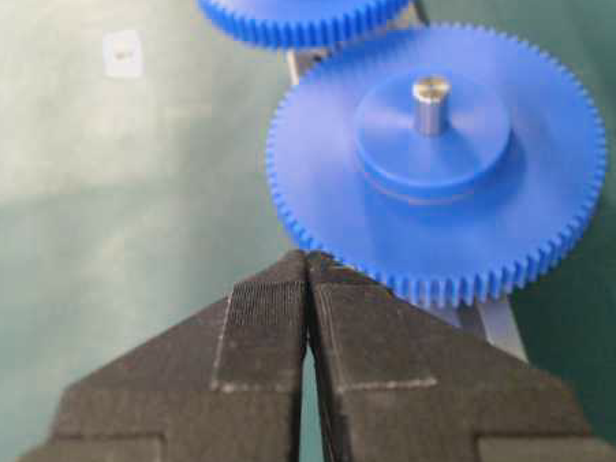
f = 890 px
[INFO] the spot at pixel [496, 316] z distance from camera: 12 in
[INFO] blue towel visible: no
[INFO] distance camera to the larger gear at [436, 177]: 12 in
